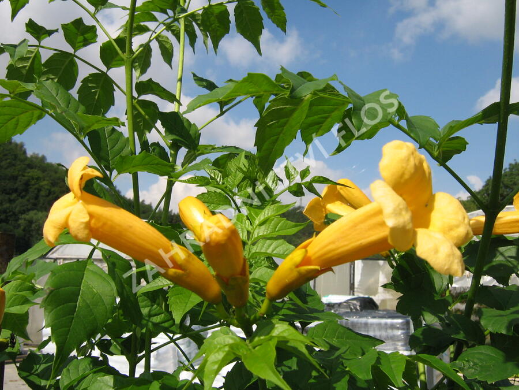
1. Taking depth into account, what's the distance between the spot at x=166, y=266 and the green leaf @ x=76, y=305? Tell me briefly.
0.049m
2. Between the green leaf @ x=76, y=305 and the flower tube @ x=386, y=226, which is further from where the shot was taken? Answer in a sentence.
I'd go with the green leaf.
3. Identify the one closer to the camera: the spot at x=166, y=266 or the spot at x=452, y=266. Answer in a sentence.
The spot at x=452, y=266 is the nearer one.
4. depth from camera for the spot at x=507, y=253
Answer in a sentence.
The camera is 0.300m from the spot at x=507, y=253.
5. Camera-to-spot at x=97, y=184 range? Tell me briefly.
Roughly 0.303m from the viewpoint.
